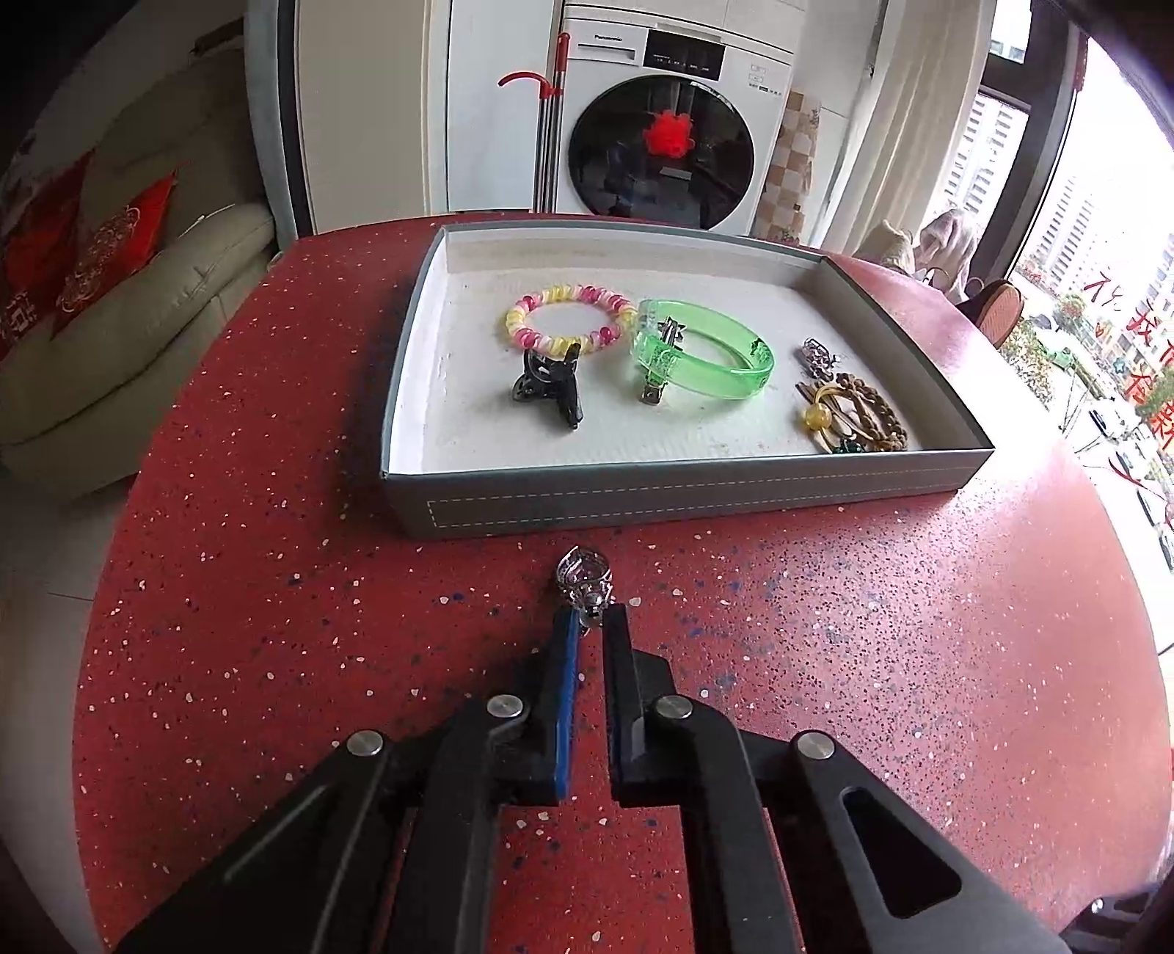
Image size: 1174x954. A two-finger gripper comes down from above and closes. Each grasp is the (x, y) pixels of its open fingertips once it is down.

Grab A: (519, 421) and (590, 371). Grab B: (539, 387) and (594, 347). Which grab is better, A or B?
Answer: A

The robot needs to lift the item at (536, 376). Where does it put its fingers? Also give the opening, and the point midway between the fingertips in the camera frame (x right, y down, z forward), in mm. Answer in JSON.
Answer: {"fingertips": [[525, 419], [583, 370]], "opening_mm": 42, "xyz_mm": [-16, -47, 192]}

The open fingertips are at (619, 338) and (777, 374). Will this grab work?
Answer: Yes

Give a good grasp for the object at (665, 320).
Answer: [[614, 332], [781, 387]]

